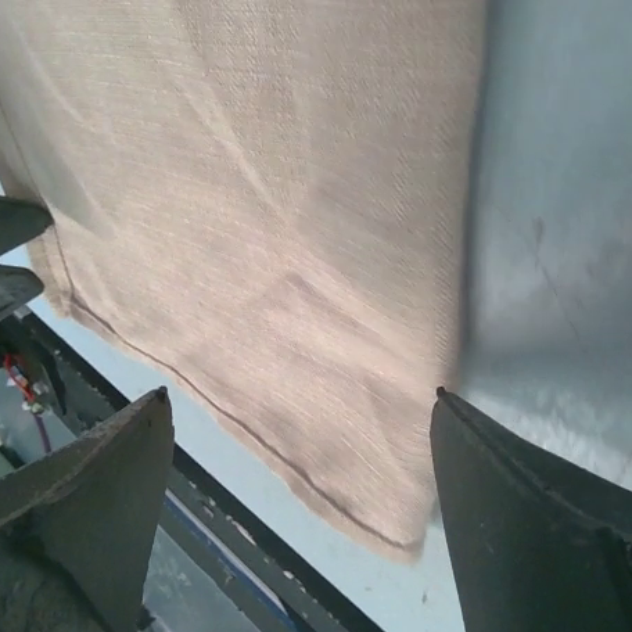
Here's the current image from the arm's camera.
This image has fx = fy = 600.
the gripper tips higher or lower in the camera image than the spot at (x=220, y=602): Higher
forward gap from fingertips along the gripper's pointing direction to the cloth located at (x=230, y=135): 0.064 meters
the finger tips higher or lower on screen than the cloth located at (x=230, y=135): Lower
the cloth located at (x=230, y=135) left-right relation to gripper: Left
